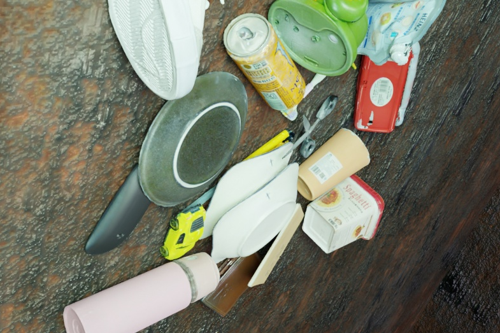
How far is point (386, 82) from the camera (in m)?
0.940
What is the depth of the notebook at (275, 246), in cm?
100.0
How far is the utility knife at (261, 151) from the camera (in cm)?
83.5
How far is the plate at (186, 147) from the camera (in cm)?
69.6
